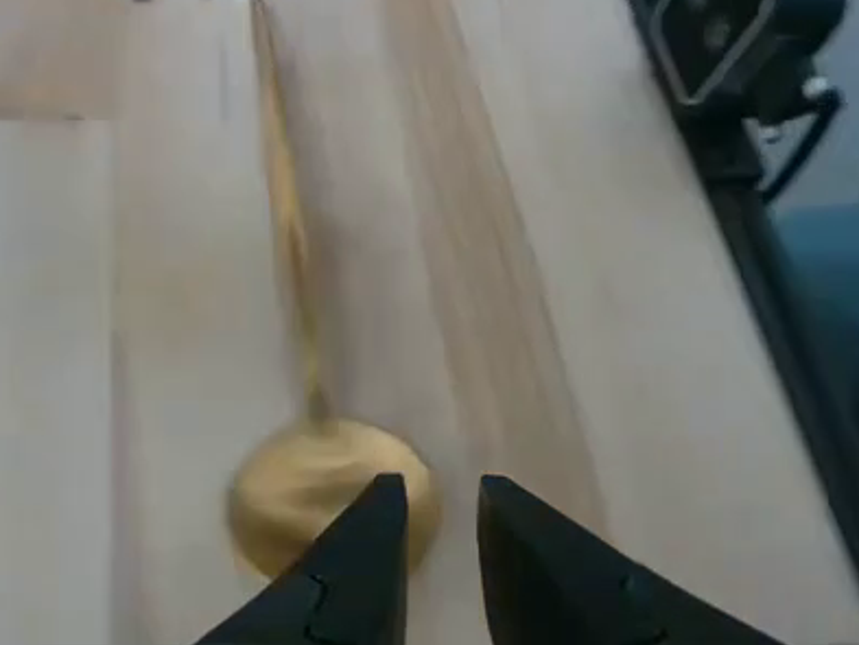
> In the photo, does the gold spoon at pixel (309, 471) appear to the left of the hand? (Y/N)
Y.
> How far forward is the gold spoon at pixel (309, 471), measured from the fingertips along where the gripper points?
2.0 inches more.
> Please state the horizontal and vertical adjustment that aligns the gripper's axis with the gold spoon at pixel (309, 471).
It's 1.0 inches left and 0.8 inches down.
